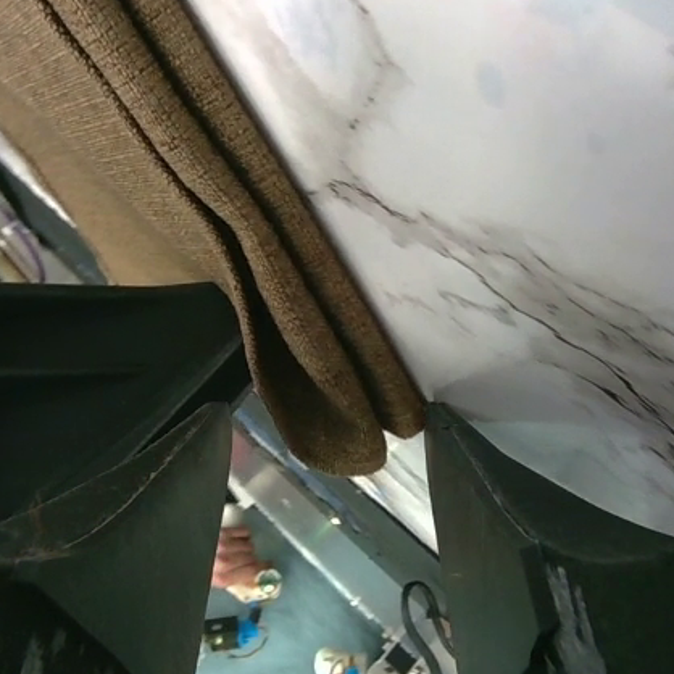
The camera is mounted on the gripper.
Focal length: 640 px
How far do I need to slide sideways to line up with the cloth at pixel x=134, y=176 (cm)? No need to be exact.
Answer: left by 4 cm
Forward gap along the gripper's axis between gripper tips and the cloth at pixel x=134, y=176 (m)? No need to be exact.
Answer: 0.04 m
